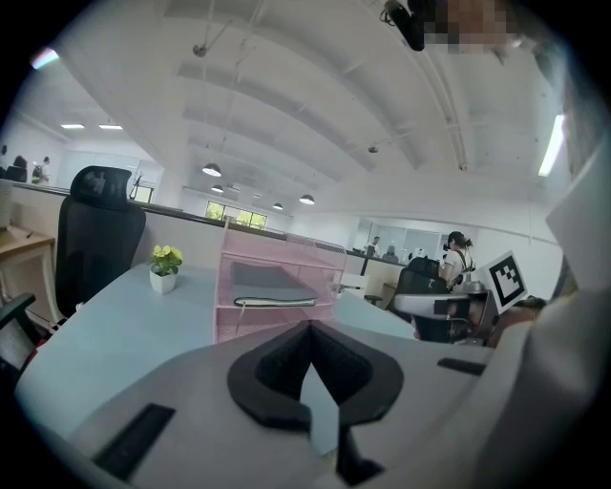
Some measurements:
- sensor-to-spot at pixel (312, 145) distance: 3.27 meters
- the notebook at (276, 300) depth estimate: 0.22 meters
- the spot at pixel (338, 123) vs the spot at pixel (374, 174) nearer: The spot at pixel (338, 123)
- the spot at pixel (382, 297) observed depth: 1.57 meters
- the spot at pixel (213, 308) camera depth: 0.38 meters
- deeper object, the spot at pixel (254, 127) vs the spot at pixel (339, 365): The spot at pixel (254, 127)
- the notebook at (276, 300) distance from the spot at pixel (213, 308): 0.30 meters
